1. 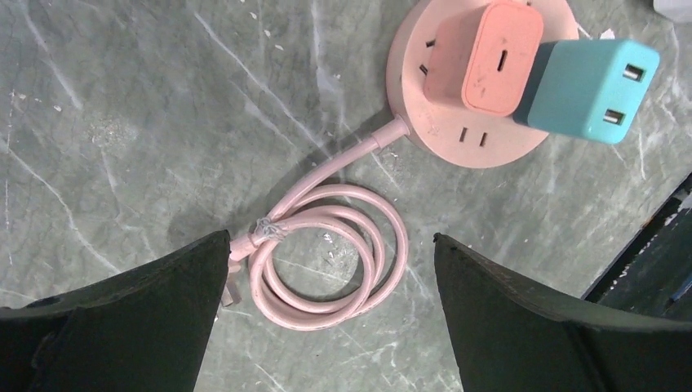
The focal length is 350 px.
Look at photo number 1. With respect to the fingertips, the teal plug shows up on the right side of the frame.
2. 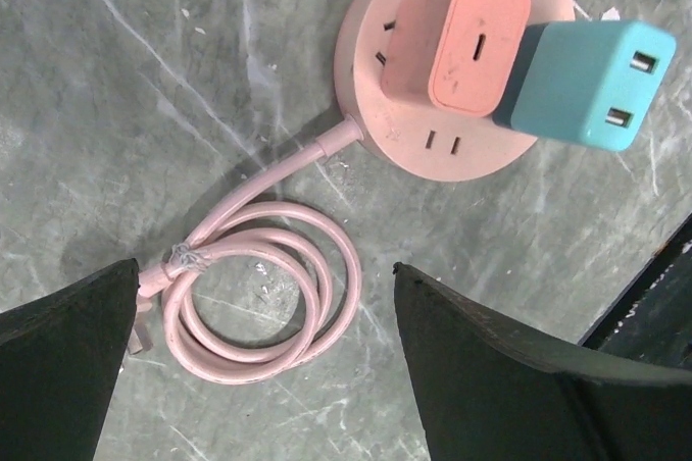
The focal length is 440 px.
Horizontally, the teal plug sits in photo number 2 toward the right.
